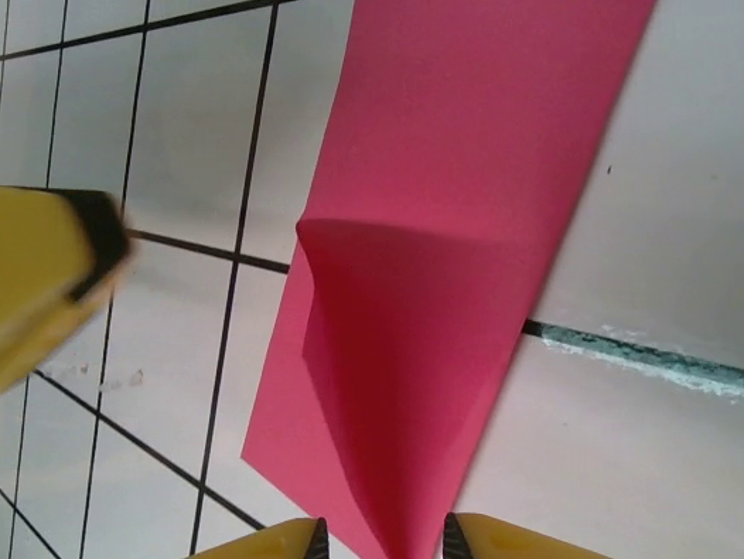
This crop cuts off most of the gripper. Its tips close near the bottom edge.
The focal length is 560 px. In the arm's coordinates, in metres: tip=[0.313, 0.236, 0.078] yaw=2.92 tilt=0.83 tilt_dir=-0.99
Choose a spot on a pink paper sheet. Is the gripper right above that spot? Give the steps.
Pink paper sheet: pixel (474, 102)
Going straight down, the gripper lands at: (547, 482)
Error right in the picture ~ -0.015 m
Error up in the picture ~ 0.105 m
Picture right, in the arm's axes = (cos(yaw), sin(yaw)) = (cos(2.92), sin(2.92)) = (-0.976, 0.220)
Picture up, in the arm's axes = (-sin(yaw), cos(yaw)) = (-0.220, -0.976)
Move = error right * picture right + error up * picture up = -0.015 * (-0.976, 0.220) + 0.105 * (-0.220, -0.976) = (-0.008, -0.106) m
Goal = tip + move = (0.313, 0.236) + (-0.008, -0.106) = (0.305, 0.130) m
Length of the move = sqrt((-0.008)**2 + (-0.106)**2) = 0.106 m
Lined up (within 0.02 m)? 0.106 >= 0.02, so no
